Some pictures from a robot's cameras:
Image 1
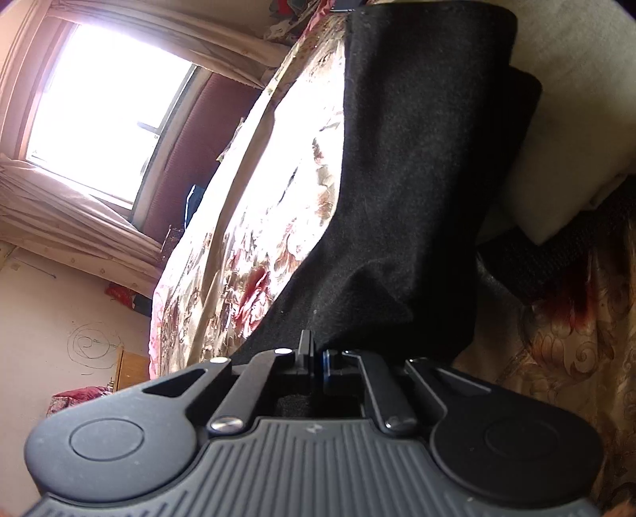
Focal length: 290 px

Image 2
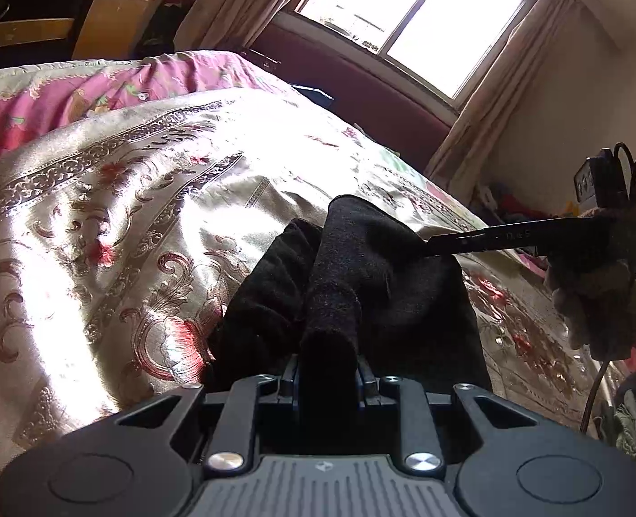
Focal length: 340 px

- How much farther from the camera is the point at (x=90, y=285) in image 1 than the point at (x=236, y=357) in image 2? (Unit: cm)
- 193.4 centimetres.
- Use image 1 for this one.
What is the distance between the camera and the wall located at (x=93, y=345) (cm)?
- 174.3 centimetres.
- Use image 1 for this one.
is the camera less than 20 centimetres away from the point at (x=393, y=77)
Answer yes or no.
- Yes.
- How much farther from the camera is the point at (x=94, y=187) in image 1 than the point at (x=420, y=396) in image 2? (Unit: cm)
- 188.3 centimetres.
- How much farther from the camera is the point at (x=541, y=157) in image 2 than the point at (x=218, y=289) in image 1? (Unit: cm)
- 131.7 centimetres.
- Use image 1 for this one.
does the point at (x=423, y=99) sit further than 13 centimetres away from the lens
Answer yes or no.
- No.
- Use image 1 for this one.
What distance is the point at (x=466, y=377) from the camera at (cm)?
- 7.1 centimetres.
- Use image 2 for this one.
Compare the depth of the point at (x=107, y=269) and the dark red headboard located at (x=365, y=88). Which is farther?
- The dark red headboard located at (x=365, y=88).
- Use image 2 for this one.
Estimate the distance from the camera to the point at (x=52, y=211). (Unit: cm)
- 17.6 centimetres.
